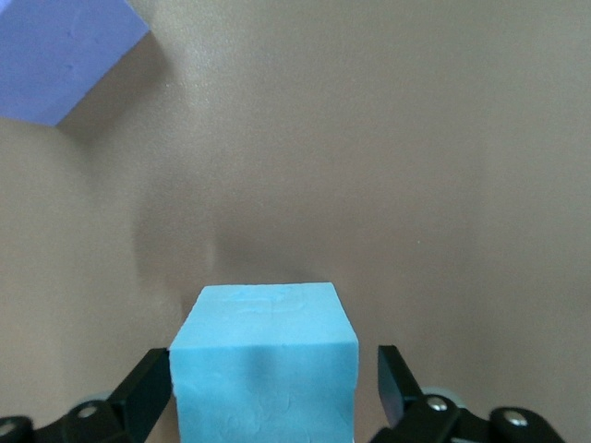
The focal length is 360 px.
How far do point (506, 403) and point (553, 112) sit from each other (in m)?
0.150

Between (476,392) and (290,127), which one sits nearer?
(290,127)

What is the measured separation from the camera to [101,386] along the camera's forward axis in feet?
0.563

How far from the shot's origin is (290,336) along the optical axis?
118 millimetres

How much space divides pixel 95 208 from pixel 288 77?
0.104 m

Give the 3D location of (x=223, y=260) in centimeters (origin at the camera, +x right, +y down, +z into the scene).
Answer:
(-3.5, 1.8, 16.7)

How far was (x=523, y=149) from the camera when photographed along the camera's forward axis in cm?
16.5

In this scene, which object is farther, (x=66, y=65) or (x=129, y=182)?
(x=129, y=182)

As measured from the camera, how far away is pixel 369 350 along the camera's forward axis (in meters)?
0.178

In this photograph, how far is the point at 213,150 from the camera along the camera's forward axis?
15.8 centimetres

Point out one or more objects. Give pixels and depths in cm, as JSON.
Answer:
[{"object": "light blue block", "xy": [262, 322], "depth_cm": 12.8}]

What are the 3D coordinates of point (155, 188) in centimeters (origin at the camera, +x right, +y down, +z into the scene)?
(-6.4, -1.5, 15.9)

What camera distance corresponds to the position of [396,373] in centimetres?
12.5

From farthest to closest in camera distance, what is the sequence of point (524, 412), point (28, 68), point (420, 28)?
point (420, 28), point (28, 68), point (524, 412)

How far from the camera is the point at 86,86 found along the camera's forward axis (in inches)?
5.80

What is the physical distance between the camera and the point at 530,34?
0.514ft

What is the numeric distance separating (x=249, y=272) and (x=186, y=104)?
8.0 cm

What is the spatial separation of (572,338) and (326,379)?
15.0 cm
